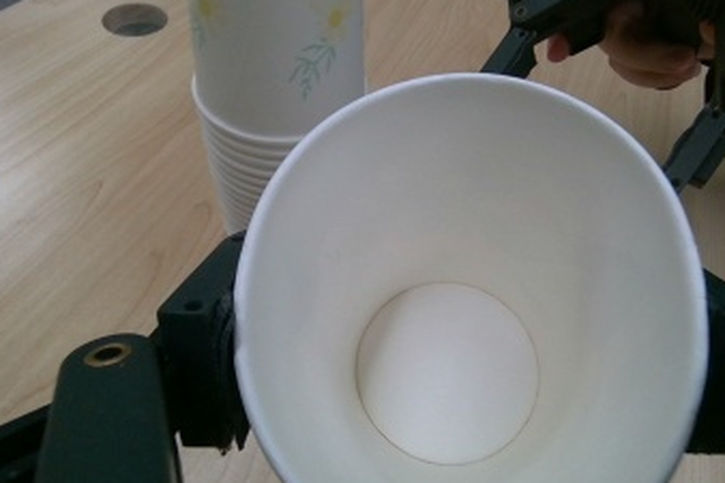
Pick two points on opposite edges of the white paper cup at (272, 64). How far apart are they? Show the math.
Physical size ≈ 6.2 cm
Opposite edges: (196, 64), (363, 64)
Size in pixels = 363 - 196 = 167 px
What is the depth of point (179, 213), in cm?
27.4
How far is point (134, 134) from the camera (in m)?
0.30
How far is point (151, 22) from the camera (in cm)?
38.1
